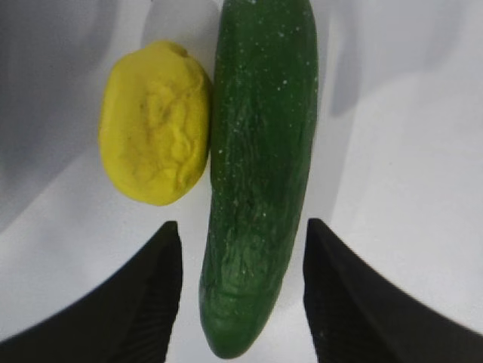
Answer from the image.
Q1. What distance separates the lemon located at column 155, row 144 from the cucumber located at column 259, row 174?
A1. 4.2 centimetres

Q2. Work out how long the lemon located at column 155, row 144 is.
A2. 6.7 centimetres

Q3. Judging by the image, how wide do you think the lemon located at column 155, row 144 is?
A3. 4.3 centimetres

